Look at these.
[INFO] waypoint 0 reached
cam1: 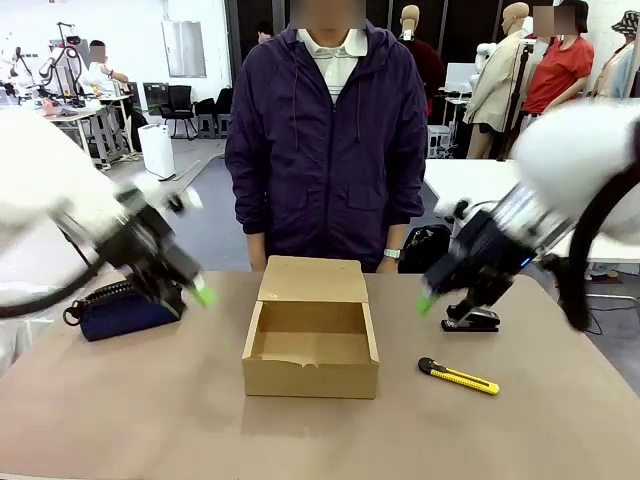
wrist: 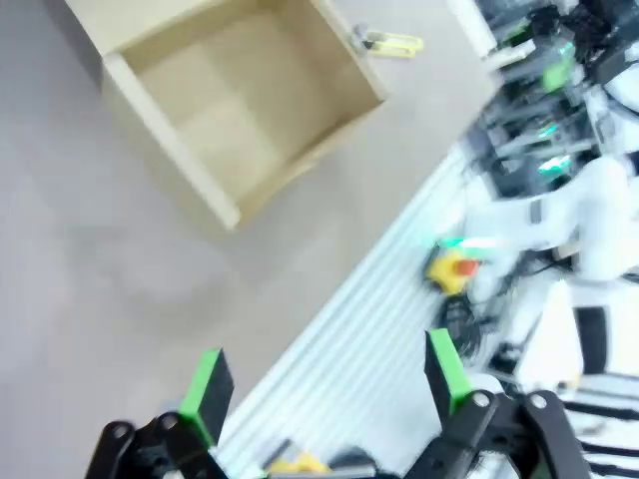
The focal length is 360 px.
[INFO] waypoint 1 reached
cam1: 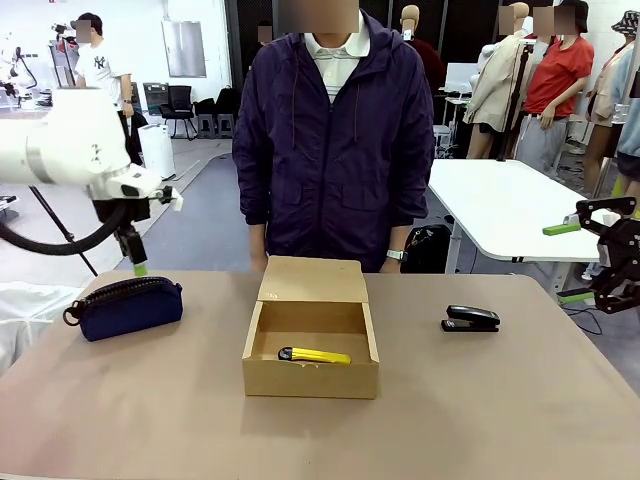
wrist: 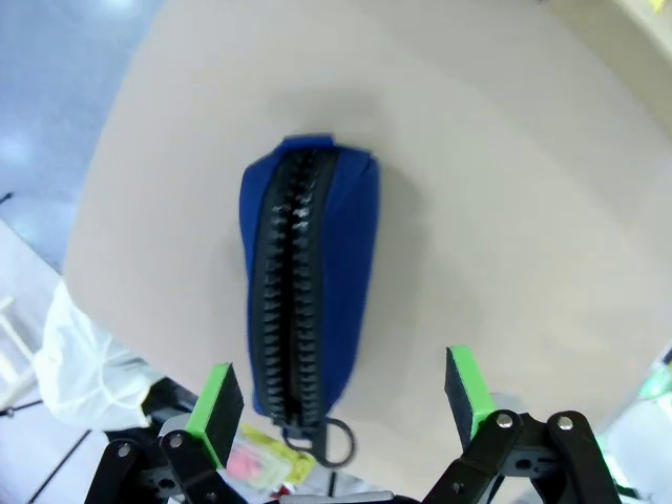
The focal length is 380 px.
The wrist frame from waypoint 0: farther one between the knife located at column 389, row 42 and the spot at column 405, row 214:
the spot at column 405, row 214
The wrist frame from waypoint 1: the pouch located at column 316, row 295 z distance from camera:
213 millimetres
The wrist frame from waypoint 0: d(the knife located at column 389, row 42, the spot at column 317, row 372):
561 millimetres
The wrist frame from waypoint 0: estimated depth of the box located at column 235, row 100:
373 millimetres
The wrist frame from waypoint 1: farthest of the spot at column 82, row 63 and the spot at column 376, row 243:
the spot at column 82, row 63
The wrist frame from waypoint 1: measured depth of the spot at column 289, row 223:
200 millimetres
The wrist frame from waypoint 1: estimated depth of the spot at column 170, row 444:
92 millimetres
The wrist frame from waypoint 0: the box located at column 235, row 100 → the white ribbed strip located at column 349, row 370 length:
492 millimetres
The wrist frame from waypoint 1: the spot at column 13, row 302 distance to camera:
1536 millimetres
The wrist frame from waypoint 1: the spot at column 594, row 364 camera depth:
311 millimetres
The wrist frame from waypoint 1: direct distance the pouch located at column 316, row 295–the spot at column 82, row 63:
1600 millimetres
